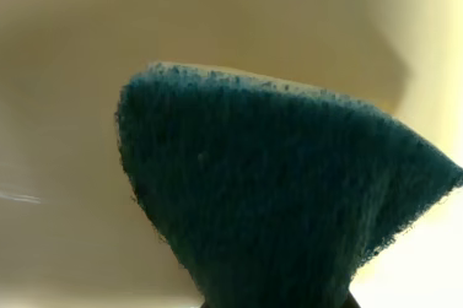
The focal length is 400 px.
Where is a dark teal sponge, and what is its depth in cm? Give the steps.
Position in the image: (283, 178)
Edges: (143, 74), (355, 269)
Apparent size = sqrt((355 - 143)^2 + (269 - 74)^2) = 288 px
Actual size: about 4.9 cm
Depth = focal length * actual size / apparent size = 400 * 4.9 / 288 = 6.8 cm
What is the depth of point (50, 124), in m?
0.078
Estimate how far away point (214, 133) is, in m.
0.065
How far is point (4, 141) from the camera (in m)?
0.076
